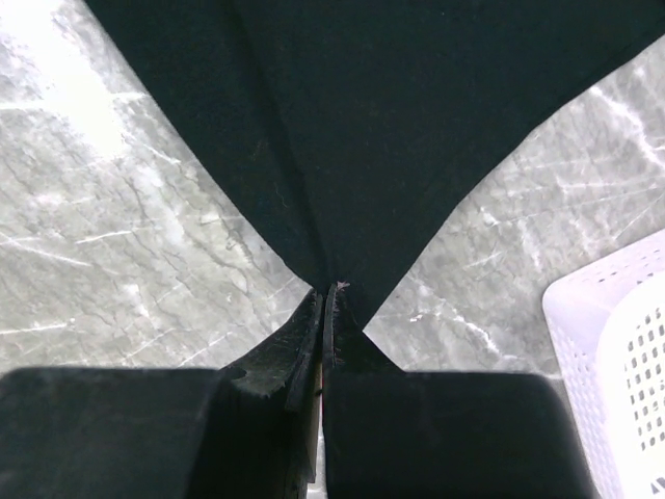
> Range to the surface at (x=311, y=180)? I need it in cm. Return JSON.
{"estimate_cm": 24.6}
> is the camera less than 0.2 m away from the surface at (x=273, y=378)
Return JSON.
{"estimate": true}
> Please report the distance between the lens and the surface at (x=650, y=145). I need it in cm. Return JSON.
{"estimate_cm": 28.9}
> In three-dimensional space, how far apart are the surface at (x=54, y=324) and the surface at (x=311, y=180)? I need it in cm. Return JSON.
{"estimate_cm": 17.6}
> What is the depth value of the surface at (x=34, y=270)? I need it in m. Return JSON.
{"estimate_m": 0.234}
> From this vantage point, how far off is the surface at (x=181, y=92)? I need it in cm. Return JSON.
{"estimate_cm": 22.8}
